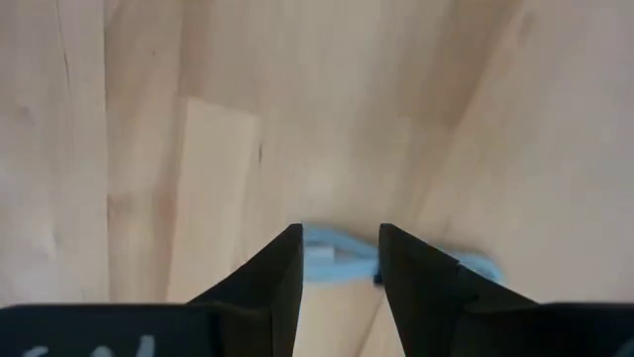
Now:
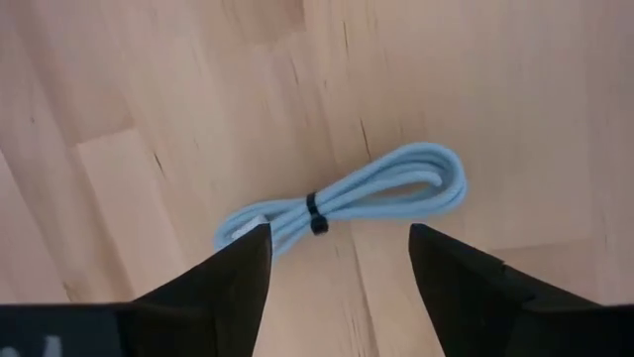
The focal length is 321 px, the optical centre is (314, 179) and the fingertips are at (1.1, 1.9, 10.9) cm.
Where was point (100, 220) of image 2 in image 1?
[175, 166]
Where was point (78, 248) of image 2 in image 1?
[139, 175]
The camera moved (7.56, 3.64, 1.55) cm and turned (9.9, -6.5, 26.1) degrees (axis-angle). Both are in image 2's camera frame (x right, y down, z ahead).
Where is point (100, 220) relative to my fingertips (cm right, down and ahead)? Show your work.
Match in image 1: (175, 166)
Lens distortion: small
Without the rotation = (175, 166) rotated by (-9.9, 6.5, -26.1) degrees = (233, 273)
Shift in x = 233 − 100 = 133 px
Pixels from centre = 233 − 314 = -81 px
Depth = (focal length × move right − pixels from centre × move ahead) ÷ shift = (321 × 7.56 − (-81) × 1.55) ÷ 133 = (2426.76 − (-125.55)) ÷ 133 = 2552.31 ÷ 133 = 19.2 cm
Right of the camera ≈ -13.0 cm
Down from the camera ≈ 2.5 cm
Offset = (right, down, depth) − fingertips = (-13.0, 2.5, 19.2) − (1.1, 1.9, 10.9) = (-14.1, 0.6, 8.3) cm
Between the fingers? no
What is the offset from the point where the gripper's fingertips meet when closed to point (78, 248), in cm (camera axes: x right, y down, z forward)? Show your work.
Match in image 1: (139, 175)
Lens distortion: small
Without the rotation = (139, 175) rotated by (-9.9, 6.5, -26.1) degrees = (206, 296)
Shift in x = 206 − 78 = 128 px
Pixels from centre = 206 − 314 = -108 px
Depth = (focal length × move right − pixels from centre × move ahead) ÷ shift = (321 × 7.56 − (-108) × 1.55) ÷ 128 = (2426.76 − (-167.4)) ÷ 128 = 2594.16 ÷ 128 = 20.3 cm
Right of the camera ≈ -15.1 cm
Down from the camera ≈ 4.4 cm
Offset = (right, down, depth) − fingertips = (-15.1, 4.4, 20.3) − (1.1, 1.9, 10.9) = (-16.2, 2.5, 9.4) cm
Between the fingers? no
